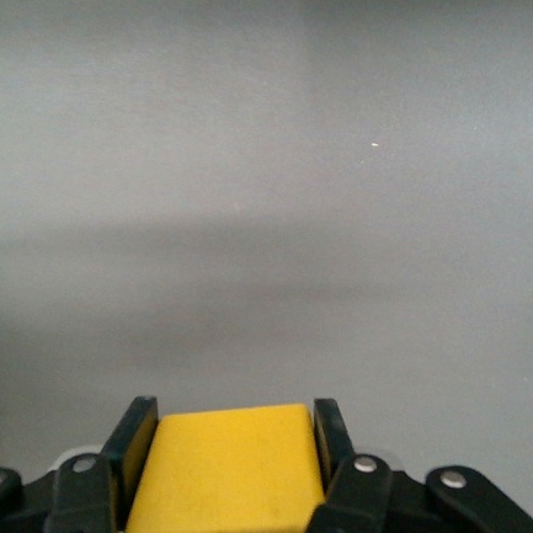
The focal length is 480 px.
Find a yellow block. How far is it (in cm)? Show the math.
Position in the image: (230, 485)
Opposite edges: (142, 479), (320, 479)
Apparent size = 320 - 142 = 178 px
Real size ≈ 4.6 cm
Distance = focal length * real size / apparent size = 480 * 4.6 / 178 = 12.4 cm
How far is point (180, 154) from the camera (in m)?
0.419
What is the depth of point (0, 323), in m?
0.519
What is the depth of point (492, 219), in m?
0.377
